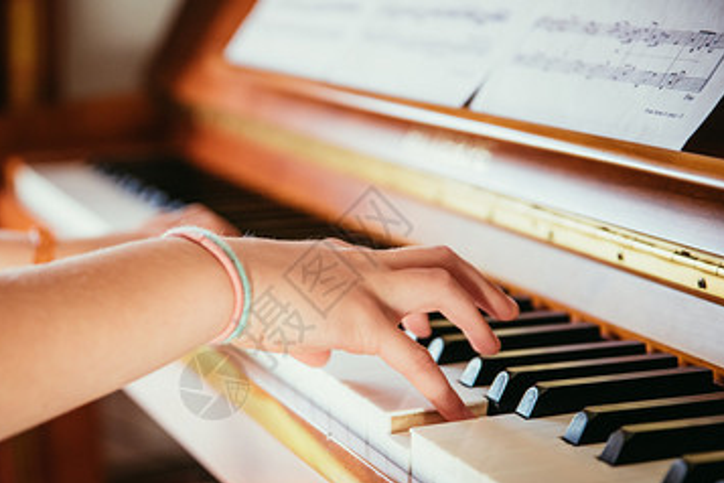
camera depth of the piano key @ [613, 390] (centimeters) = 64
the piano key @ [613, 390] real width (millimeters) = 12
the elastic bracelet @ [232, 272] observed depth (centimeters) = 63
